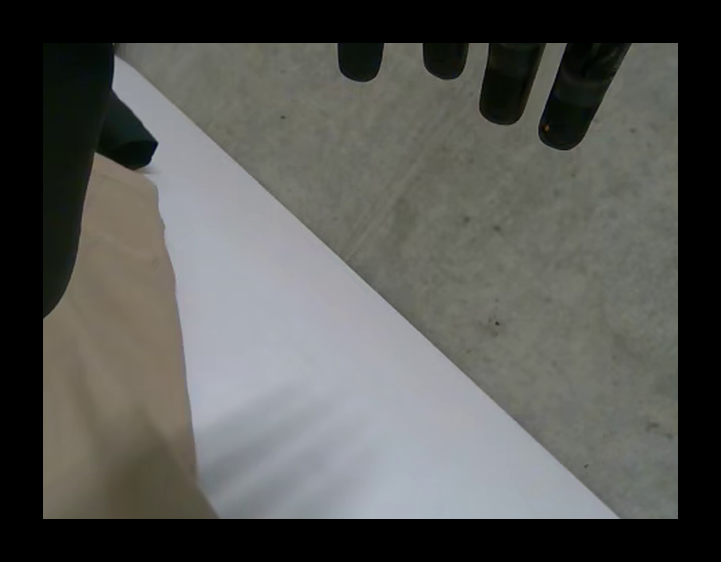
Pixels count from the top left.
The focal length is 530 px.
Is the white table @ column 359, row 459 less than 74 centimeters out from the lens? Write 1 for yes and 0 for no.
1
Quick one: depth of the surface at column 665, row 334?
roughly 59.1 centimeters
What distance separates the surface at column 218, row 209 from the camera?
roughly 61.9 centimeters
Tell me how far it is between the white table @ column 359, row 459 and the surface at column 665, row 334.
roughly 38.9 centimeters
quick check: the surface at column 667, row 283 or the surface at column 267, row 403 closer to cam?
the surface at column 267, row 403
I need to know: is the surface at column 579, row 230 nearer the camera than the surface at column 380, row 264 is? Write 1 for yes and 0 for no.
1
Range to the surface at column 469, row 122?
roughly 65.6 centimeters
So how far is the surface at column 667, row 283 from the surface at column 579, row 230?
roughly 10.8 centimeters
